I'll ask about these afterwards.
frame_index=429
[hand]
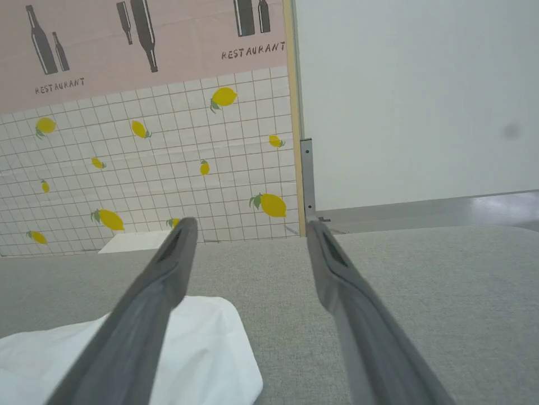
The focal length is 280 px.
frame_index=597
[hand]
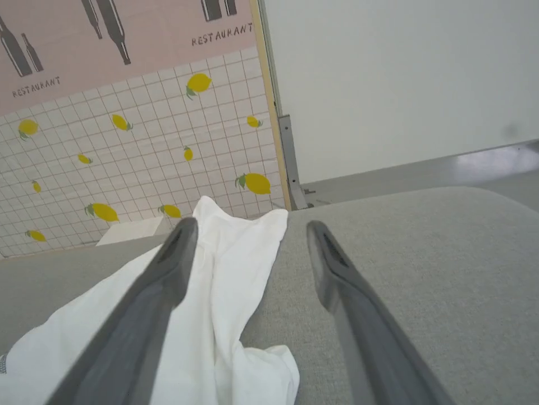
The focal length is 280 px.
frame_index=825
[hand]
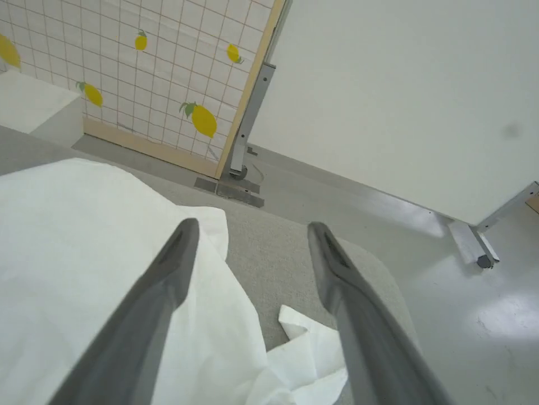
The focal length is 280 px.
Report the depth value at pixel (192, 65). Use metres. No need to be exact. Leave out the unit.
0.70
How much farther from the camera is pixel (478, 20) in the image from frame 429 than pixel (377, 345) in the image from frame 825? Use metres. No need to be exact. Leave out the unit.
0.80
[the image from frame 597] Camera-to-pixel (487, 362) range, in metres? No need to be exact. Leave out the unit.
0.23
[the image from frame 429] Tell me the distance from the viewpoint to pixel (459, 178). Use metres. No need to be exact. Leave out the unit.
1.07
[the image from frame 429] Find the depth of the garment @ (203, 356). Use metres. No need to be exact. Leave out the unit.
0.23
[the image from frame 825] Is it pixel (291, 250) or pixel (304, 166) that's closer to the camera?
pixel (291, 250)
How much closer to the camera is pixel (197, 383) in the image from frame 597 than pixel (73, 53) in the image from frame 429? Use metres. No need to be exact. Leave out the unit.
0.51
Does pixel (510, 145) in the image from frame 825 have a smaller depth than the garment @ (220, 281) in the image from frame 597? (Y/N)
N
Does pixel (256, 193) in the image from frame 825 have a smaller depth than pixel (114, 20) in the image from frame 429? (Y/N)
N
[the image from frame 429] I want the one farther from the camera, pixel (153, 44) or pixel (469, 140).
pixel (469, 140)
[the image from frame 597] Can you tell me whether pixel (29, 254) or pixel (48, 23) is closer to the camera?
pixel (48, 23)
